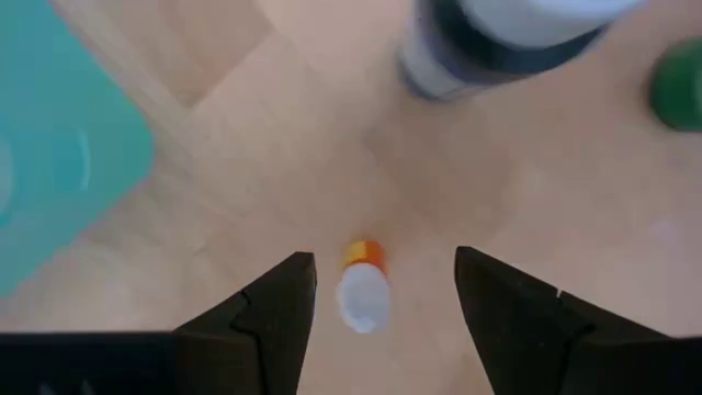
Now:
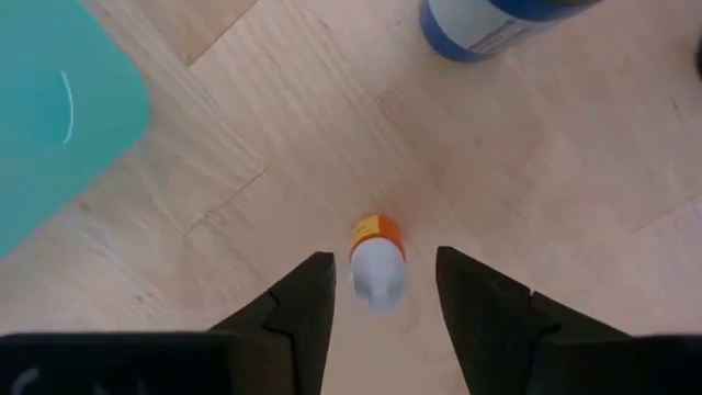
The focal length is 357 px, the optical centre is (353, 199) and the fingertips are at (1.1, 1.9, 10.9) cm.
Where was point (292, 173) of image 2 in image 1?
[285, 204]
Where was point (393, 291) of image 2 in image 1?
[378, 314]
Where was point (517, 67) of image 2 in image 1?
[485, 111]
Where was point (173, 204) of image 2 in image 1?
[176, 234]
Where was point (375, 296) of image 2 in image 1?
[362, 320]
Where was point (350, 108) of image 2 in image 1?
[335, 145]
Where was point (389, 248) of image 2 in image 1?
[374, 272]
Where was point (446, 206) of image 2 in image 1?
[427, 231]
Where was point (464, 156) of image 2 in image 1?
[440, 186]
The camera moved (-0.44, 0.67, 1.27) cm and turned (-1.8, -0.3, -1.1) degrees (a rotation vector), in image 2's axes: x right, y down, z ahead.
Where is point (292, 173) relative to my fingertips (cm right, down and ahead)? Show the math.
In image 1: (285, 204)
Lens distortion: small
With the camera's turn undone = (285, 204) rotated by (1.8, 0.3, 1.1) degrees = (287, 191)
Parallax in y = 191 - 173 = 18 px
Pixels from centre = 191 - 199 = -8 px
Depth = (focal length × move down - pixels from centre × move ahead) / parallax = (357 × 0.67 - (-8) × 1.27) / 18 = (239.19 - (-10.16)) / 18 = 249.35 / 18 = 13.9 cm
Right of the camera = (x - centre x) × depth / focal length = (292 - 353) × 13.9 / 357 = -2.4 cm
Down from the camera = (y - centre y) × depth / focal length = (173 - 199) × 13.9 / 357 = -1.0 cm
From the fingertips = (right, down, depth) - fingertips = (-2.4, -1.0, 13.9) - (1.1, 1.9, 10.9) = (-3.5, -2.9, 3.0) cm
Would the fingertips close on that exact spot? no
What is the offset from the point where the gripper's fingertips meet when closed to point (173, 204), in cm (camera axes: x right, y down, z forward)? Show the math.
In image 1: (176, 234)
Lens distortion: small
With the camera's turn undone = (176, 234) rotated by (1.8, 0.3, 1.1) degrees = (178, 219)
Parallax in y = 219 - 204 = 15 px
Pixels from centre = 219 - 199 = 20 px
Depth = (focal length × move down - pixels from centre × move ahead) / parallax = (357 × 0.67 - 20 × 1.27) / 15 = (239.19 - 25.4) / 15 = 213.79 / 15 = 14.3 cm
Right of the camera = (x - centre x) × depth / focal length = (173 - 353) × 14.3 / 357 = -7.2 cm
Down from the camera = (y - centre y) × depth / focal length = (204 - 199) × 14.3 / 357 = 0.2 cm
From the fingertips = (right, down, depth) - fingertips = (-7.2, 0.2, 14.3) - (1.1, 1.9, 10.9) = (-8.3, -1.7, 3.4) cm
Would the fingertips close on that exact spot? no
